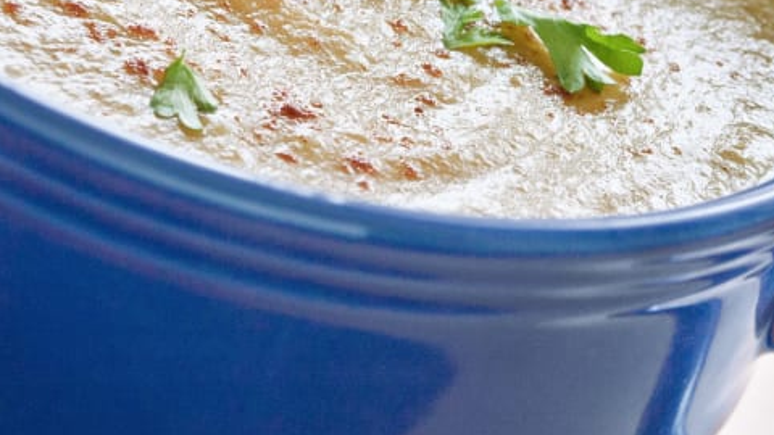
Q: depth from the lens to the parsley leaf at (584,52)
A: It's roughly 26.2 centimeters from the lens.
